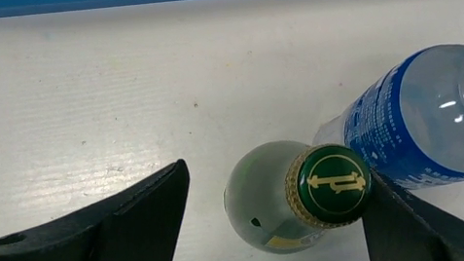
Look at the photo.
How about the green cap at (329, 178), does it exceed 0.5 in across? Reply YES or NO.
YES
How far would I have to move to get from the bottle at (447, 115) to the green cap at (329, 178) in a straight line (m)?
0.06 m
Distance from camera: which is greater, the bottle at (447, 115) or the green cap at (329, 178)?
the bottle
